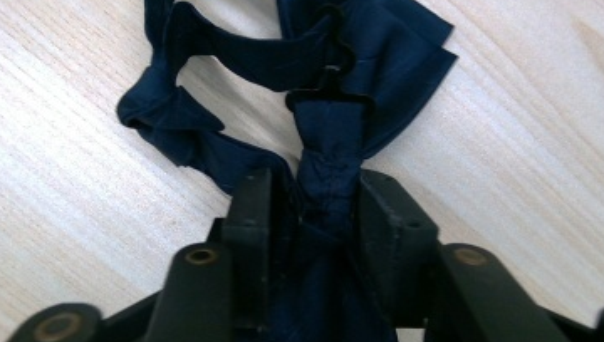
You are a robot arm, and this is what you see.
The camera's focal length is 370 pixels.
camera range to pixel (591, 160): 12.4 centimeters
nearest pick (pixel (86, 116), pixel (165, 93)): pixel (165, 93)
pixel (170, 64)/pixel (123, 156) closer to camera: pixel (170, 64)
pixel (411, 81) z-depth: 9.5 centimeters
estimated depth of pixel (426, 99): 9.5 centimeters
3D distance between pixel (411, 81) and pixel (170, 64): 6.1 centimeters
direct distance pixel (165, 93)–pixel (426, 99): 6.6 centimeters
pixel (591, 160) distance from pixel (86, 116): 16.2 centimeters
